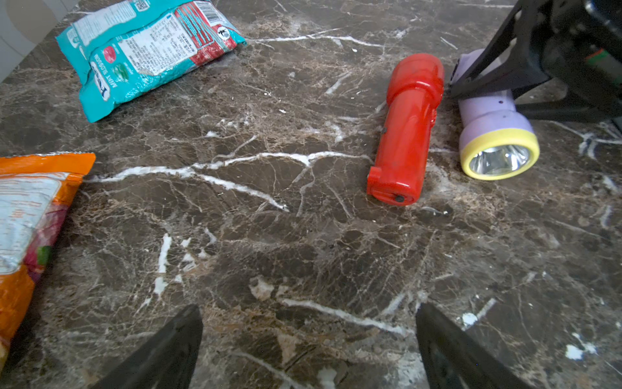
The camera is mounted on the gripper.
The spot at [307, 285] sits six inches from the camera.
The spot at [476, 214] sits seven inches from the camera.
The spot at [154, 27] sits nine inches from the camera.
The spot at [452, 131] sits eight inches from the camera.
